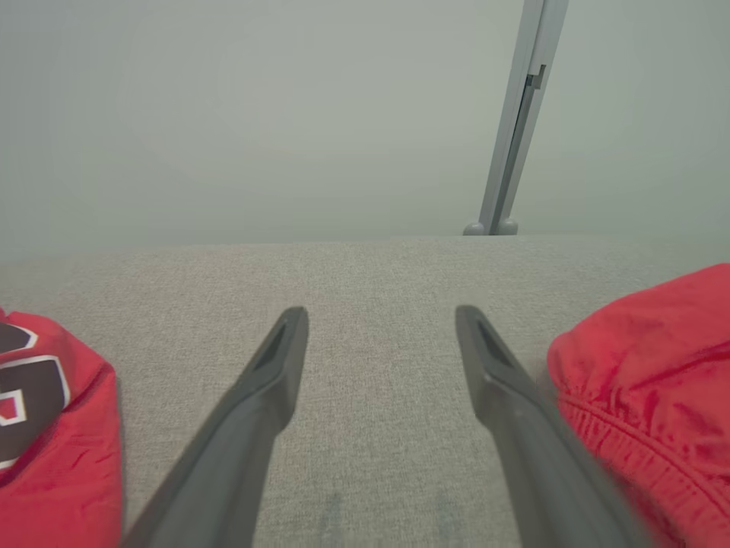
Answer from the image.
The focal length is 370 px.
1. Which is at a greater distance from the camera, the point at <11, 21> or the point at <112, 482>?
point at <11, 21>
2. Camera distance of the grey post near <519, 114> in cm? No need to be exact.
61
3. Say which is more distant from the camera: the point at <40, 516> or the point at <407, 145>.
point at <407, 145>
4. Less than 9.9cm between the lens and the point at <164, 428>?
no
5. Can you tell how far the point at <126, 432> is from the camera in cm? No need to be exact.
19
6. Give the depth of the point at <37, 514> relative to the camera. Report lengths in cm. No need to be exact.
14
